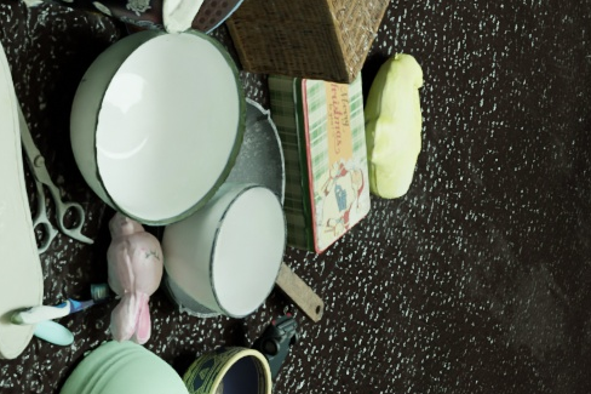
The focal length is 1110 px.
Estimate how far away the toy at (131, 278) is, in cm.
91.7
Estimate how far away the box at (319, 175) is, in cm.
115.6
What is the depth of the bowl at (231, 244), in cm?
94.7
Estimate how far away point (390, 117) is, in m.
1.238
